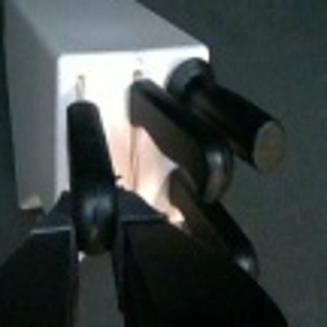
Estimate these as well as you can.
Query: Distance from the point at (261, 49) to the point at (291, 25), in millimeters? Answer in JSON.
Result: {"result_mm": 28}
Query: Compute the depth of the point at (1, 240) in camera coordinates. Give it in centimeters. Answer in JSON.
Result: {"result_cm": 30.8}
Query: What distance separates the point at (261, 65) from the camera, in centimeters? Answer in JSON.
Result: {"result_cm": 35.7}
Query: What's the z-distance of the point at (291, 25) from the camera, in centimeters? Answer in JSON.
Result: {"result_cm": 36.4}
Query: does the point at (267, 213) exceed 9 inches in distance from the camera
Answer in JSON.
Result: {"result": true}
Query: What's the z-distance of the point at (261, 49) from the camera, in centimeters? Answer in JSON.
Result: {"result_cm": 35.8}
